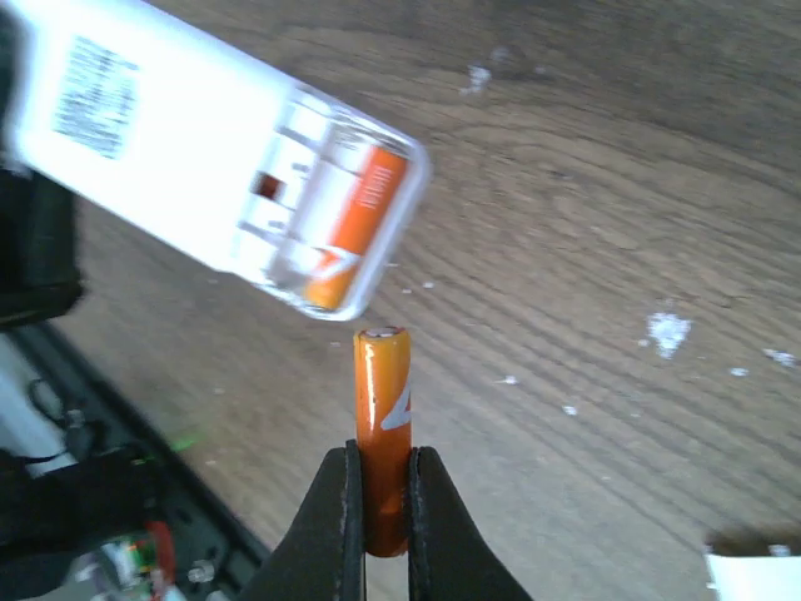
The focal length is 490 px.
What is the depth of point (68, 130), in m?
0.125
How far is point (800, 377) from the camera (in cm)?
20.2
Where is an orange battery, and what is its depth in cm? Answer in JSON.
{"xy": [382, 349], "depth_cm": 8.3}
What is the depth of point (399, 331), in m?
0.087
